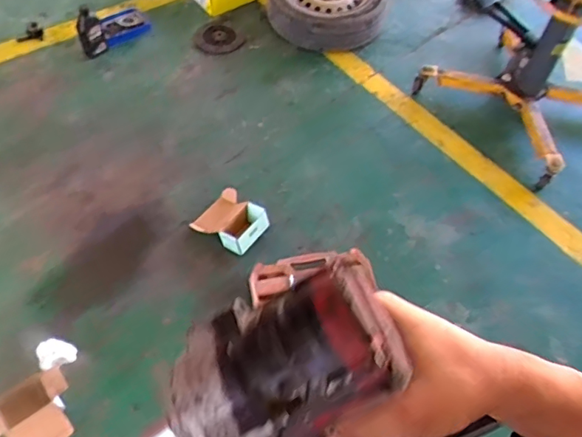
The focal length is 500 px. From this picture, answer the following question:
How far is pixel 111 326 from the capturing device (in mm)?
1518

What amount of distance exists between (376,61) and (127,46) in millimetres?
1074

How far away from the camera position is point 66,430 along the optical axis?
1.320m

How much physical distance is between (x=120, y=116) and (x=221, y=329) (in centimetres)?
188.4

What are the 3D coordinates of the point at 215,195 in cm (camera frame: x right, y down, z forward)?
(-27.8, -8.5, 183.8)

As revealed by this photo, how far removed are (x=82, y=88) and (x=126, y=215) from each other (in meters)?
0.610

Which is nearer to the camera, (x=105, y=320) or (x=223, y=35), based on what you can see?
(x=105, y=320)

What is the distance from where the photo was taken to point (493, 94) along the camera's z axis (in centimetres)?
186.4

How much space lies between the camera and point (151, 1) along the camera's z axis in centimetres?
232.7

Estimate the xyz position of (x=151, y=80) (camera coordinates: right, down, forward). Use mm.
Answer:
(-585, -576, 2093)

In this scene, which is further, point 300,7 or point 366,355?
point 300,7

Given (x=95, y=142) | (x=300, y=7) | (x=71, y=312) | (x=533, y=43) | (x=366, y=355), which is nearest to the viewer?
(x=366, y=355)

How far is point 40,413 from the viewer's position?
4.260ft

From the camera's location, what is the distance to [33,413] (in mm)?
1292

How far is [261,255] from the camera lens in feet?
5.572

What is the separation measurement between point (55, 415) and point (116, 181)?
0.845 meters

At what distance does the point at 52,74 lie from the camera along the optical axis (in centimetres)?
203.3

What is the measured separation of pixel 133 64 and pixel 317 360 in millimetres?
2148

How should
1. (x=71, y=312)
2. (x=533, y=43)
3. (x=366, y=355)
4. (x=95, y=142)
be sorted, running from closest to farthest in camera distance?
(x=366, y=355), (x=71, y=312), (x=533, y=43), (x=95, y=142)

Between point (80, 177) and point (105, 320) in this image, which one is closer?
point (105, 320)

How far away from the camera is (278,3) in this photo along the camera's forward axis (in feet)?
6.849

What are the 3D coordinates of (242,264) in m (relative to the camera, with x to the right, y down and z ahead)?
(-0.162, 0.154, 1.674)

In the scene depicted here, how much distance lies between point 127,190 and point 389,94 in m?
1.097
